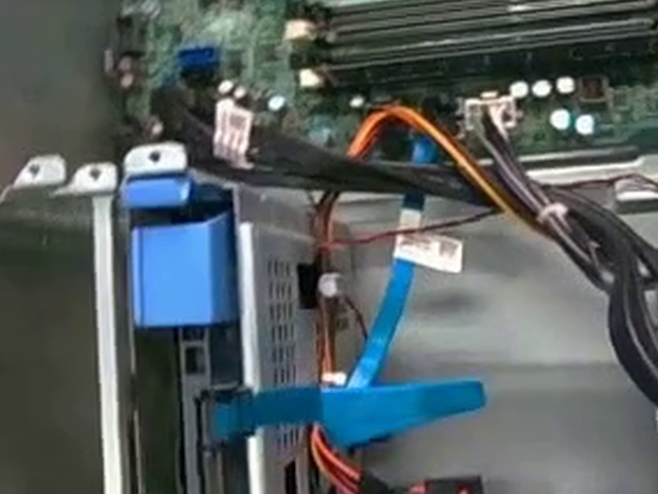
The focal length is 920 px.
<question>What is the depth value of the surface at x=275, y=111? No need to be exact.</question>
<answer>385 millimetres.</answer>
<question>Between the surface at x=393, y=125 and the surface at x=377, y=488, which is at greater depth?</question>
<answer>The surface at x=393, y=125.</answer>
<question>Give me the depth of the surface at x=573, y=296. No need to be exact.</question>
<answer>376 millimetres.</answer>
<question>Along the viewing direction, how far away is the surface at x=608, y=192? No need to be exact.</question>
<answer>365 millimetres.</answer>
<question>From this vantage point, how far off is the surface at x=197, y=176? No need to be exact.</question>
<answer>250 millimetres.</answer>
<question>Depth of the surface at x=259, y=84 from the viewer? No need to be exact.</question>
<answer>394 millimetres.</answer>
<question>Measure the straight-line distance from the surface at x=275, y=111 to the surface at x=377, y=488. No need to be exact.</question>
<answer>211 millimetres.</answer>
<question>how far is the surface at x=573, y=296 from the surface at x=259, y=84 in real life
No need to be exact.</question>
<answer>160 millimetres.</answer>
